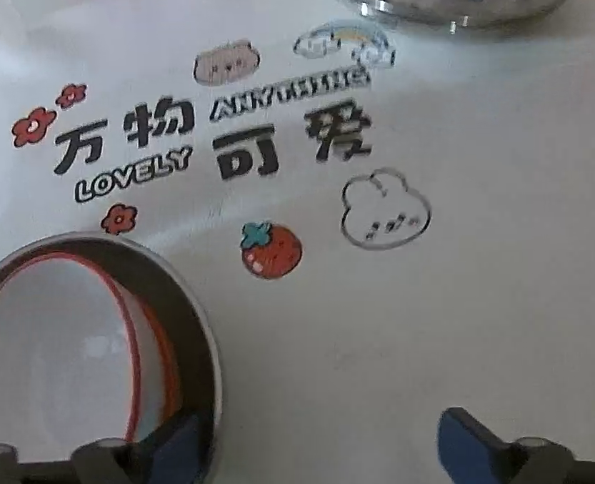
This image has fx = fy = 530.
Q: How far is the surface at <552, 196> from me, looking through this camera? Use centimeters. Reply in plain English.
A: The surface at <552, 196> is at a depth of 23.4 centimeters.
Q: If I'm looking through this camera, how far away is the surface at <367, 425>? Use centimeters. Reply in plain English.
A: The estimated depth of the surface at <367, 425> from the camera is 19.7 centimeters.
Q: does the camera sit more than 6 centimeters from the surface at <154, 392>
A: yes
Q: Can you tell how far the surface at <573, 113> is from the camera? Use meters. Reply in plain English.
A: The depth of the surface at <573, 113> is 0.257 meters.
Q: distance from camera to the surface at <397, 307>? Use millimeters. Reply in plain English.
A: The distance from the camera to the surface at <397, 307> is 218 millimeters.
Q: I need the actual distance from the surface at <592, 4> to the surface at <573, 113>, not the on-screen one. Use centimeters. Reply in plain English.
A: The Euclidean distance from the surface at <592, 4> to the surface at <573, 113> measures 11.9 centimeters.
